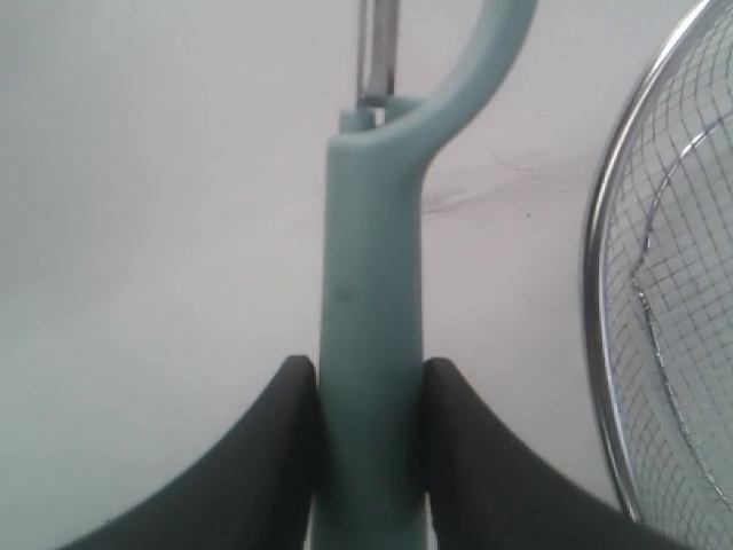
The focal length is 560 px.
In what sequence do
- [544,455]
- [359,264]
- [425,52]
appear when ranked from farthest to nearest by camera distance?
[544,455]
[425,52]
[359,264]

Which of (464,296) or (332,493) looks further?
(464,296)

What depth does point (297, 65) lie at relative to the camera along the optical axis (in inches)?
7.96

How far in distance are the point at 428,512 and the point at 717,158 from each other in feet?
0.589

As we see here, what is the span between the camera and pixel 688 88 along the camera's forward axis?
206mm

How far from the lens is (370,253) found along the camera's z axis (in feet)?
0.330

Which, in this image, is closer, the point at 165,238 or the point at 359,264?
the point at 359,264

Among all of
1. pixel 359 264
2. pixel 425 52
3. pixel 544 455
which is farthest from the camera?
pixel 544 455

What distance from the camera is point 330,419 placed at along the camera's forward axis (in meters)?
0.104

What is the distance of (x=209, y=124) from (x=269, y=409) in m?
0.139

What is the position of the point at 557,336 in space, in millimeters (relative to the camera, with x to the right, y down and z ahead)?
(76, 34, 224)

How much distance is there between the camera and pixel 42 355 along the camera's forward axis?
0.717 ft

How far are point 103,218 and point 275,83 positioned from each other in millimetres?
81

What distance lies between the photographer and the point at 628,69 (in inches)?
8.09

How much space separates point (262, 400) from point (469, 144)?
14.1 cm

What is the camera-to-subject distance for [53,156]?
0.674ft

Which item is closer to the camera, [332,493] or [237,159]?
[332,493]

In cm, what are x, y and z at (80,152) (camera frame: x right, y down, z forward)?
(-10.3, -3.5, 20.6)

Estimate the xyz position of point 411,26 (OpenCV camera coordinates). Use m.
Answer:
(0.016, -0.079, 0.201)

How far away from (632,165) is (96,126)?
0.195m

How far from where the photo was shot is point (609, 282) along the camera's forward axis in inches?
8.60

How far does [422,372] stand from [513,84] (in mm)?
135

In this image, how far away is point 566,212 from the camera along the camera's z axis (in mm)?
215
